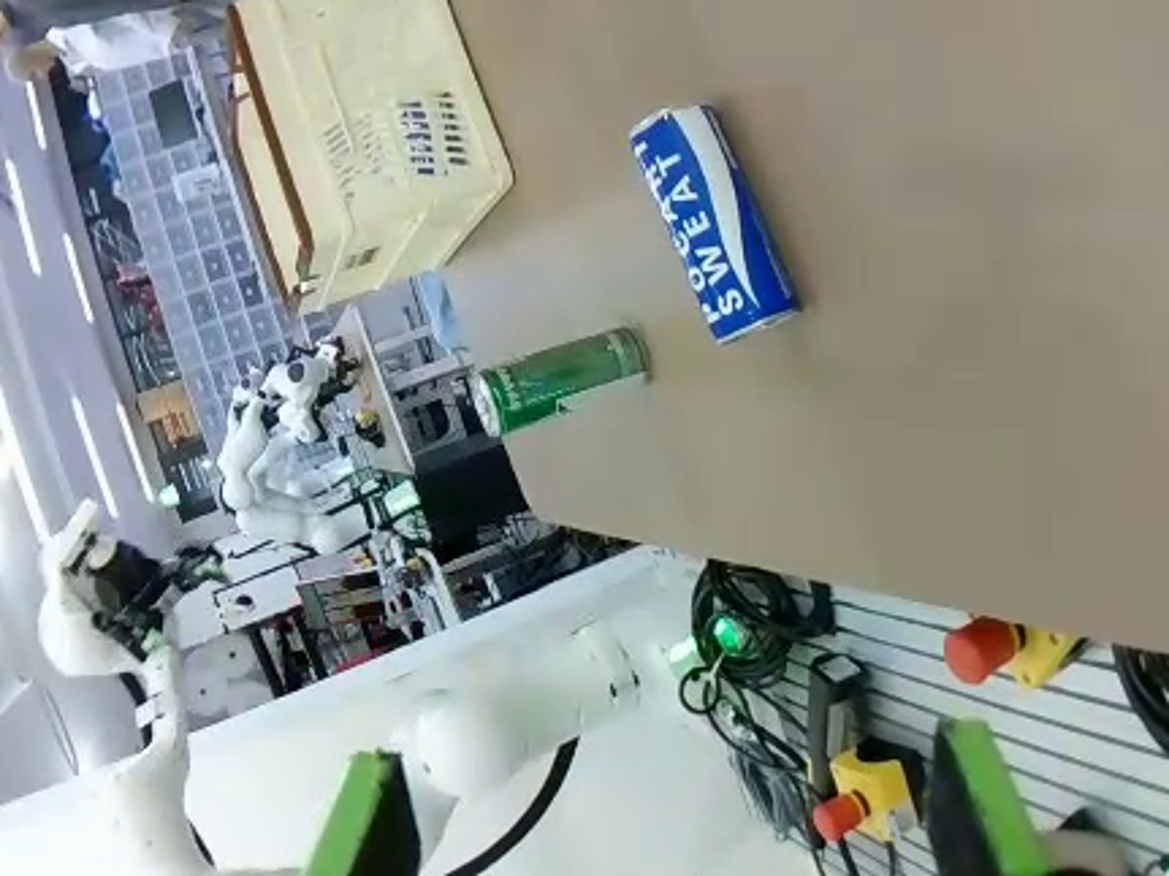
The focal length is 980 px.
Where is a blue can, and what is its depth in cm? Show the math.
Location: (711, 221)
Edges: (667, 112), (759, 326)
Apparent size = sqrt((759 - 667)^2 + (326 - 112)^2) = 233 px
Real size: about 12.7 cm
Depth = focal length * real size / apparent size = 980 * 12.7 / 233 = 53.4 cm
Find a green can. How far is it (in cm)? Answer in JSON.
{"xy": [557, 375], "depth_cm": 72.0}
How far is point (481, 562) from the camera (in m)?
3.36
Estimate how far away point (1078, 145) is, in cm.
32.2
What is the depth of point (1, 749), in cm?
246.2
